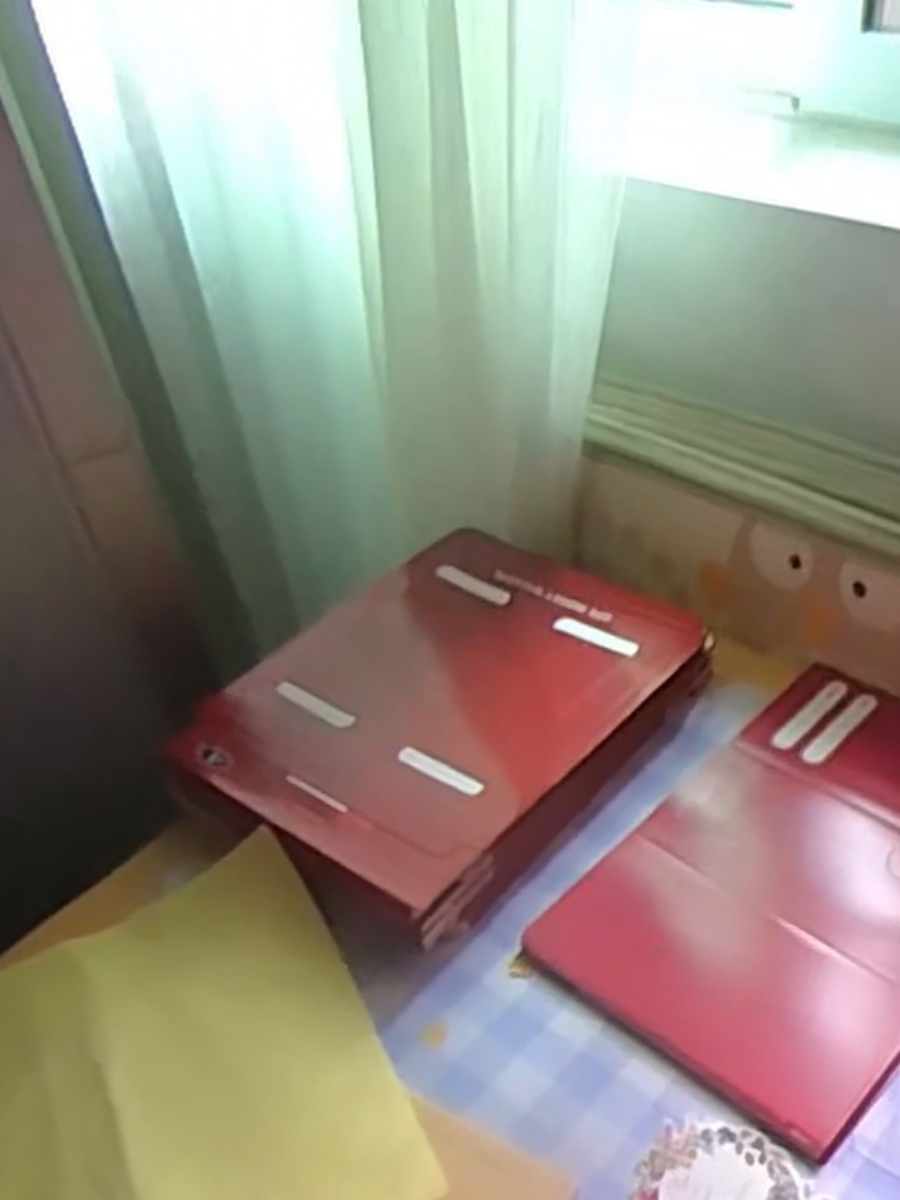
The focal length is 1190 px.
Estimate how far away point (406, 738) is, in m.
0.69
